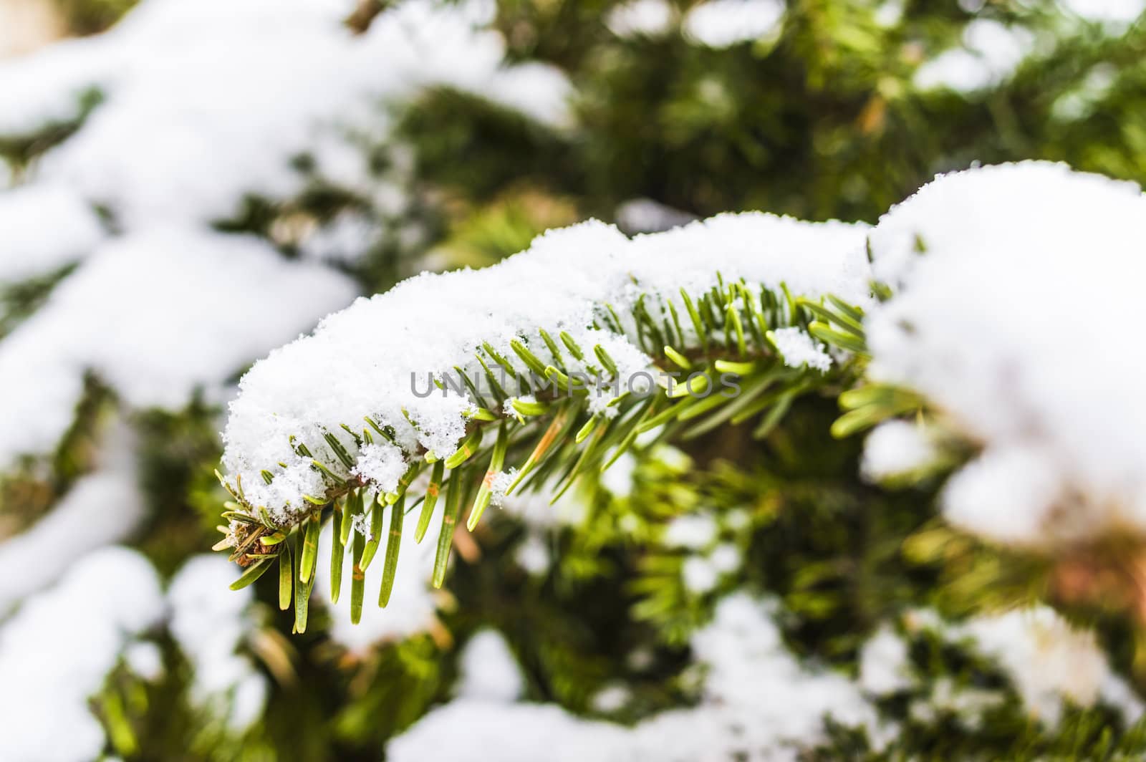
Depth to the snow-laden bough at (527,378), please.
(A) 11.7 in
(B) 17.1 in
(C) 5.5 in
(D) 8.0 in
C
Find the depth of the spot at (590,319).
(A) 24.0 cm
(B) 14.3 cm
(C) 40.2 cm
B
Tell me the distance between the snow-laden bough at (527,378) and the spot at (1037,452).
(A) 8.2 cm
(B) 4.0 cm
A
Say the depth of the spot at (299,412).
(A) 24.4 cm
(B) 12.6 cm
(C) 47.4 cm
B
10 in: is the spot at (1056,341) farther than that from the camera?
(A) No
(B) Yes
A
